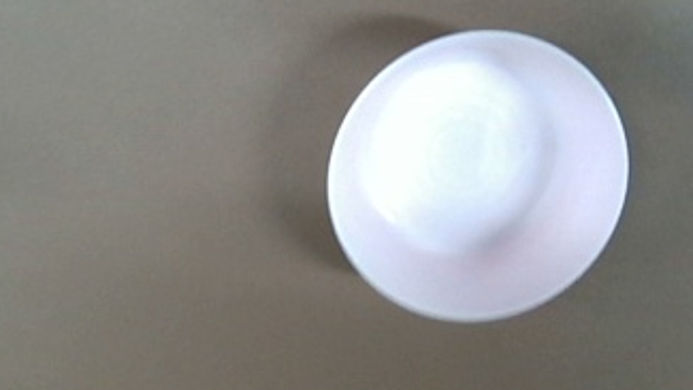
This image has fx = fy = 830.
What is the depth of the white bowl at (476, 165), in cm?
33.1
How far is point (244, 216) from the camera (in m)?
0.372
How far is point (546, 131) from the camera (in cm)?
35.5
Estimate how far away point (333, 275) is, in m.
0.384
